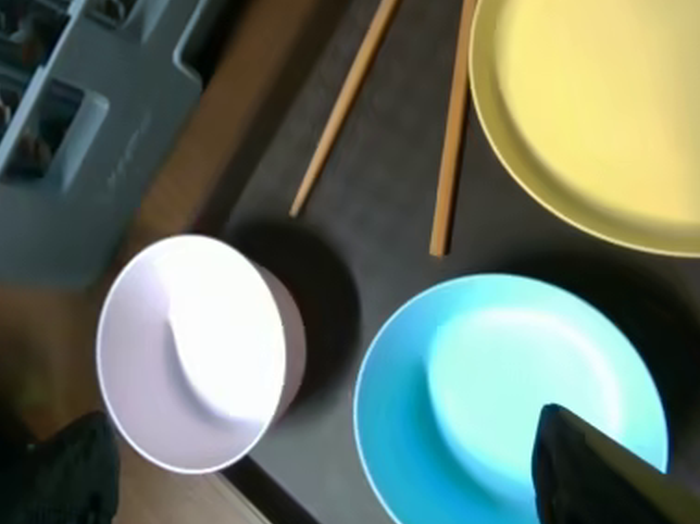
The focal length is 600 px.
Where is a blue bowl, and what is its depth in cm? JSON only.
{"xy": [486, 393], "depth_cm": 28.0}
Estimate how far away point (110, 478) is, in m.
0.10
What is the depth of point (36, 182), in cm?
33.1
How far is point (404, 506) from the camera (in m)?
0.26
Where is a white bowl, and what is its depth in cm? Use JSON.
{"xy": [199, 350], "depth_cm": 35.7}
